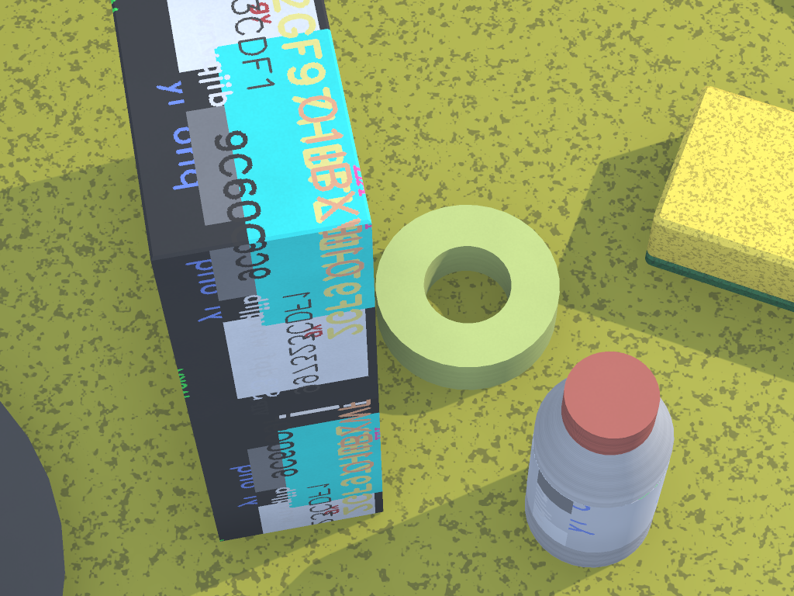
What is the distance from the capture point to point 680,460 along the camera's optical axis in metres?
0.708

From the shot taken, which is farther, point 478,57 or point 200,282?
point 478,57

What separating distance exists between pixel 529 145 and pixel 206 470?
0.209 metres

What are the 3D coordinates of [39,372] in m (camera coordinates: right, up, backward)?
(-0.131, -0.028, -0.726)

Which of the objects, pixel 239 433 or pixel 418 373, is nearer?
pixel 239 433

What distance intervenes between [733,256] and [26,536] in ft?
0.887

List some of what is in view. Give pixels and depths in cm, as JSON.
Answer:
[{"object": "bottle", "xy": [598, 461], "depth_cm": 62.4}]

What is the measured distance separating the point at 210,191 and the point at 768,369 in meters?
0.280

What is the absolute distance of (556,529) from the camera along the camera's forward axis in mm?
669

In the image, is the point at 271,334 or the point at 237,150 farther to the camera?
the point at 271,334

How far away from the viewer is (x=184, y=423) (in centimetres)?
71.6

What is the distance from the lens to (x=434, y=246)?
0.728 m

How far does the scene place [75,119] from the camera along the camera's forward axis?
778 mm

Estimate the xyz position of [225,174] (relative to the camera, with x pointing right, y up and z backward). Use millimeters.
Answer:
(-46, 33, -524)

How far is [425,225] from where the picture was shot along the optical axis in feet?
2.402

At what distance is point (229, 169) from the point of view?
525 mm

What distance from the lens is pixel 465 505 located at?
0.701m

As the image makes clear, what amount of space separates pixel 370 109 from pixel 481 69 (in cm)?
4.8
